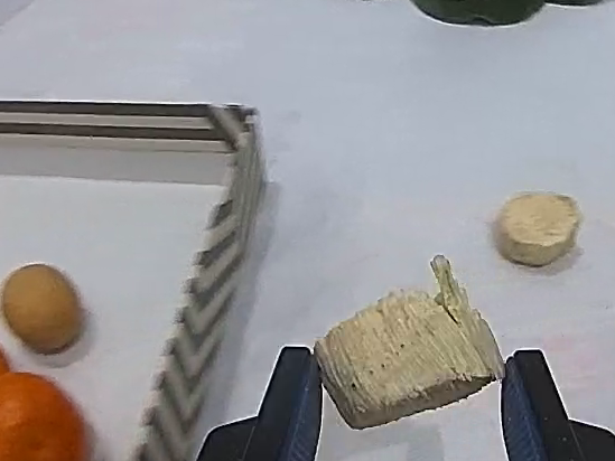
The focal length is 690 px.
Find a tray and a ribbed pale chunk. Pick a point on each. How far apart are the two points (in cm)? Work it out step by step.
Tray: at (204, 306), depth ≈ 18.5 cm
Ribbed pale chunk: at (407, 361), depth ≈ 11.1 cm
Gap across the image ≈ 5.6 cm
Depth gap = 18.5 − 11.1 = 7.4 cm
Total distance = √(gap across the image² + depth gap²) = √(5.6² + 7.4²) = 9.3 cm
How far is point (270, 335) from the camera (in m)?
0.208
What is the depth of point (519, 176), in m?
0.268
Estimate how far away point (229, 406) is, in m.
0.189
